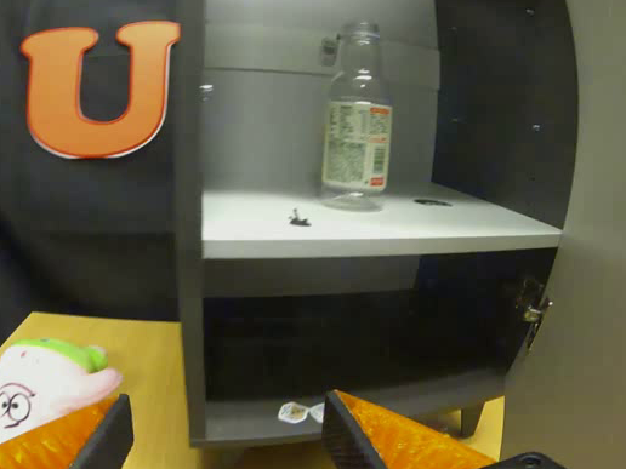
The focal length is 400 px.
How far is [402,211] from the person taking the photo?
1.156 feet

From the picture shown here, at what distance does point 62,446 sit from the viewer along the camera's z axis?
82mm

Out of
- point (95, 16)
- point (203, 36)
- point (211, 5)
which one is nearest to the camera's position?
point (203, 36)

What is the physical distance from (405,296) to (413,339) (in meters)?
0.12

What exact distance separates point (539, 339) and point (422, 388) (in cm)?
13.3

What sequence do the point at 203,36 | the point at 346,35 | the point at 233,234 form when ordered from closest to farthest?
the point at 203,36
the point at 233,234
the point at 346,35

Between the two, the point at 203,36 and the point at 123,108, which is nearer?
the point at 203,36

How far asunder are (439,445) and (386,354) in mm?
332

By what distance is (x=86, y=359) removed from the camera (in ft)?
1.30

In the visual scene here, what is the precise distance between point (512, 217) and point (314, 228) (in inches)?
9.15

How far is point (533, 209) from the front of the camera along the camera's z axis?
1.207 ft

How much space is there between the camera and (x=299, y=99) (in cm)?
45.8

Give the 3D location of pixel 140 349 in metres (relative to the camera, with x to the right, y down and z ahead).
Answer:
(-0.275, 0.216, 0.559)

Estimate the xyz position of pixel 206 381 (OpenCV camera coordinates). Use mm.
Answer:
(-98, 162, 340)

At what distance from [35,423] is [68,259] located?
15.63 inches

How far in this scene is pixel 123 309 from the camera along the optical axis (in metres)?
0.67

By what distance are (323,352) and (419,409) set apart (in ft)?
0.44

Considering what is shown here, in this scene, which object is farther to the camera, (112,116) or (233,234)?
(112,116)

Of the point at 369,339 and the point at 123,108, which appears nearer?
the point at 369,339

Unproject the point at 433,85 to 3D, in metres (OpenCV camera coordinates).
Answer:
(0.181, -0.238, 0.501)

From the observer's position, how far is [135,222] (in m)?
0.62

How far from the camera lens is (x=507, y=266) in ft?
1.31

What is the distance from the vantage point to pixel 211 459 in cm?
36.1
